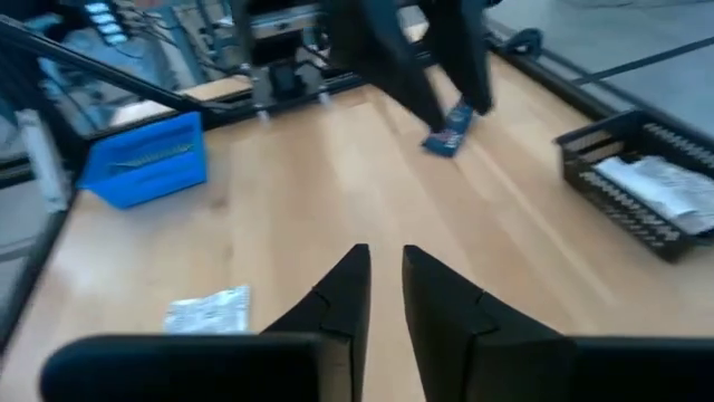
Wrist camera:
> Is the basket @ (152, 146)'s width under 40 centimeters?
yes
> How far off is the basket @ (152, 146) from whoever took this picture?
roughly 55.0 centimeters
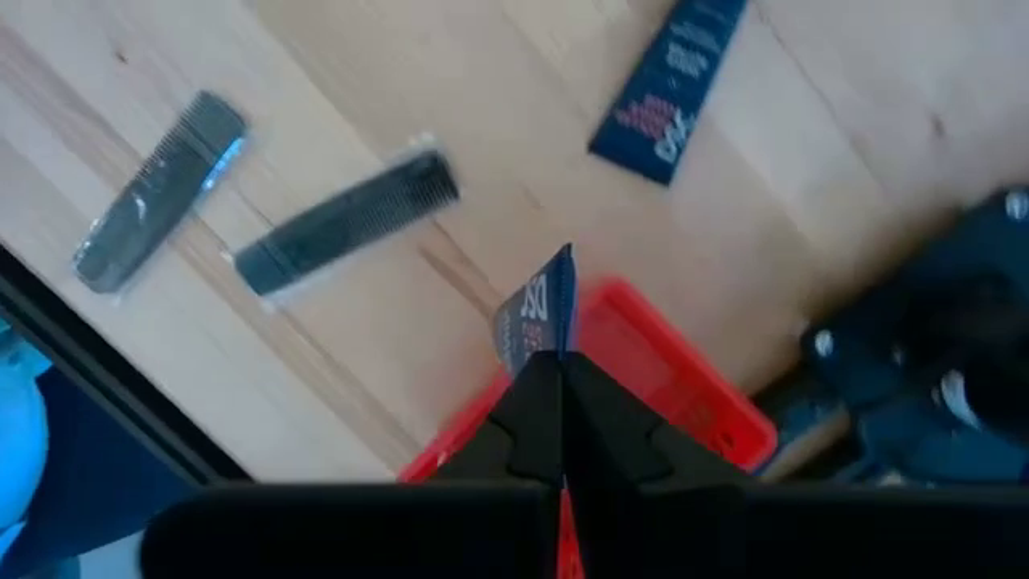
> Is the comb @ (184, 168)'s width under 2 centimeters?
no
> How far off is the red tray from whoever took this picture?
roughly 28.4 centimeters
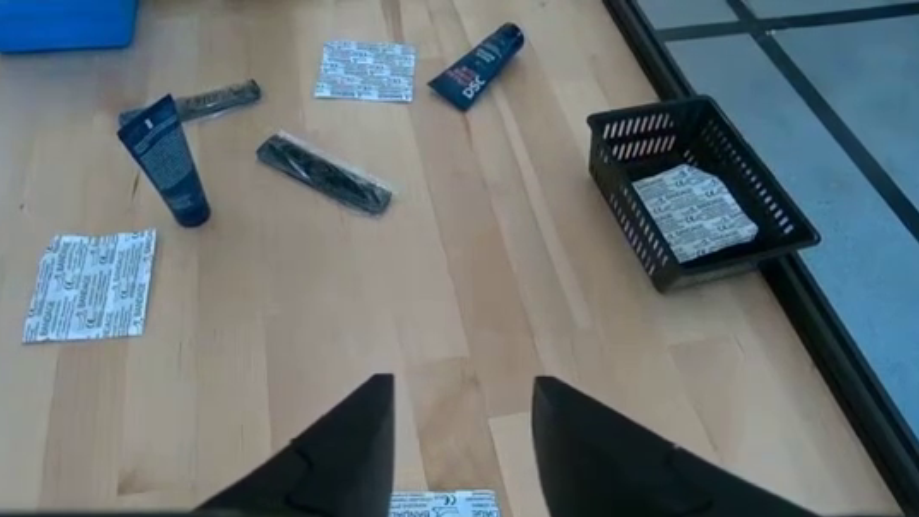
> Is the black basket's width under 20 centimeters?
yes
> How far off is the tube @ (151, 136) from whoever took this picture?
roughly 36.6 centimeters
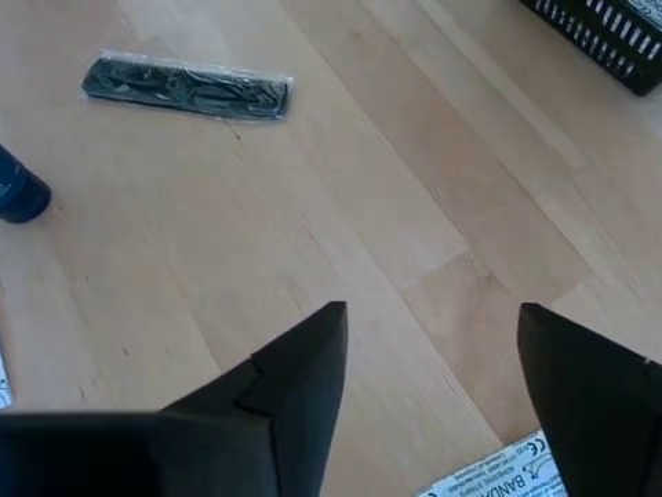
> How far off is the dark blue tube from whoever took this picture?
roughly 21.8 centimeters
